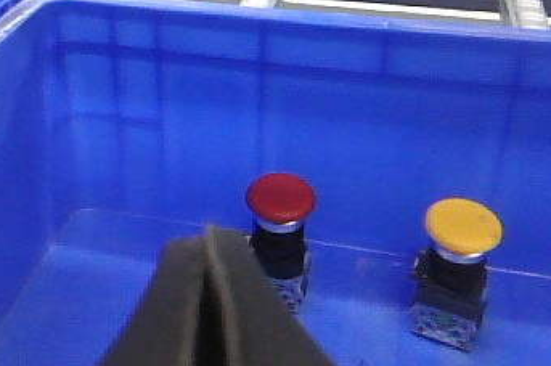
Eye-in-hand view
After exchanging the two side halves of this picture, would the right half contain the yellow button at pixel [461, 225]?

no

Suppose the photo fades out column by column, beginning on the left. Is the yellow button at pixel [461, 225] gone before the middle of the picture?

no

